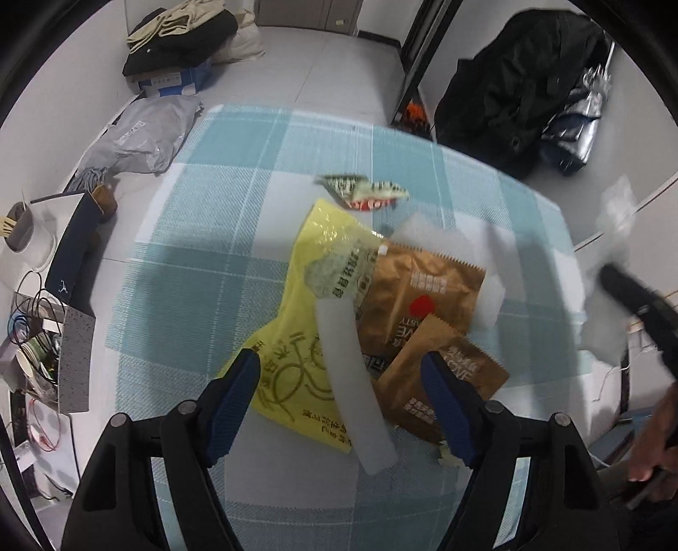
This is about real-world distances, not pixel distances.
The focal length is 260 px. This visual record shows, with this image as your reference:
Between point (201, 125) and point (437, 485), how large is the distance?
32.5 centimetres

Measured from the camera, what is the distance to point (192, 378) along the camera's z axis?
116 millimetres

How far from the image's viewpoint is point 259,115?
0.18 metres

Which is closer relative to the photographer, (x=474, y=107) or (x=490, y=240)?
(x=490, y=240)

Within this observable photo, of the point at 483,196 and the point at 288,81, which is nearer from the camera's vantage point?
the point at 483,196

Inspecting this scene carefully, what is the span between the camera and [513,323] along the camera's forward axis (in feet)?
0.56

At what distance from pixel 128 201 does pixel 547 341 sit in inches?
37.03

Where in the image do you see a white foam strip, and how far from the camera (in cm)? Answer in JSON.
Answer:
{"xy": [361, 381], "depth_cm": 12.6}

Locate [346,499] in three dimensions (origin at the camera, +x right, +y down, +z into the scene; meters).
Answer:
(0.005, 0.118, 0.111)

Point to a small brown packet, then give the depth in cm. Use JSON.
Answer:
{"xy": [407, 374], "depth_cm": 12.4}

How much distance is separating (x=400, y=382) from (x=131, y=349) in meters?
0.15

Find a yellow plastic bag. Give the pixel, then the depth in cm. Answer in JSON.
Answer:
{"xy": [297, 338], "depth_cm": 12.8}

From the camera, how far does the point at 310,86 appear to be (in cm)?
88.7

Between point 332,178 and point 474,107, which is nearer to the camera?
point 332,178

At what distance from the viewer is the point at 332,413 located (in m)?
0.12

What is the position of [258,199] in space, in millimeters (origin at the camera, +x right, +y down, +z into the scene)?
(-52, -58, 157)

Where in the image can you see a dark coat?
(516, 84)

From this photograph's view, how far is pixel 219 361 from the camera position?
122 millimetres

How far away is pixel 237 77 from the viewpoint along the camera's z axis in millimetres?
836

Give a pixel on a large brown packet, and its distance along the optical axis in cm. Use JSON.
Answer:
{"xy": [423, 292], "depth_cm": 12.8}

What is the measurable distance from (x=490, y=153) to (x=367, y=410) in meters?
0.42

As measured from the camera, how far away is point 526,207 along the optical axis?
0.732ft
